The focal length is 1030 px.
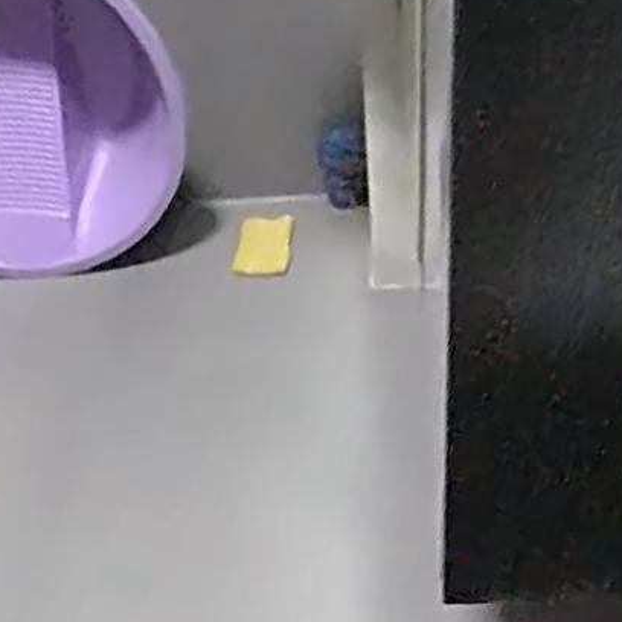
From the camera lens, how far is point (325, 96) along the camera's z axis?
4.359 feet

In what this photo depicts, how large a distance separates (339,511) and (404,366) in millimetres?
228

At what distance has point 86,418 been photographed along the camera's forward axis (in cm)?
153.3

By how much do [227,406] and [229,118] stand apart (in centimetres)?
40.8

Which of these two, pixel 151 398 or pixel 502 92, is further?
pixel 151 398

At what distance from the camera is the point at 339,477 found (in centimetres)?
143.9

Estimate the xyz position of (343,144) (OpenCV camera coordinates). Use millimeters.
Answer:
(45, -221, 1406)

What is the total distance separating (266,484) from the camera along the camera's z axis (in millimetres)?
1479

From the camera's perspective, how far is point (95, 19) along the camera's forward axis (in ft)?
4.330

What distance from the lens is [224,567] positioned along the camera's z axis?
146.1 cm

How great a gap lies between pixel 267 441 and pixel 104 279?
33.7 centimetres

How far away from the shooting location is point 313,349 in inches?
57.37

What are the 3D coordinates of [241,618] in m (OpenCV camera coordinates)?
(-0.099, 0.435, 1.427)

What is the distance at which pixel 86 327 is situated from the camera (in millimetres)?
1545

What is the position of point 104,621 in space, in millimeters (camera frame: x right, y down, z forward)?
(-295, 443, 1448)

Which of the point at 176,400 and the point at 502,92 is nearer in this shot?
the point at 502,92

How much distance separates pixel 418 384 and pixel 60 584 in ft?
1.935

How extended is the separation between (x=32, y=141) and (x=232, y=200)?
297mm

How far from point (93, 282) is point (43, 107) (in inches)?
10.02

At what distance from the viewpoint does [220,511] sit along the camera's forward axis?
1482 mm

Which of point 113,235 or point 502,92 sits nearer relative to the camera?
point 502,92
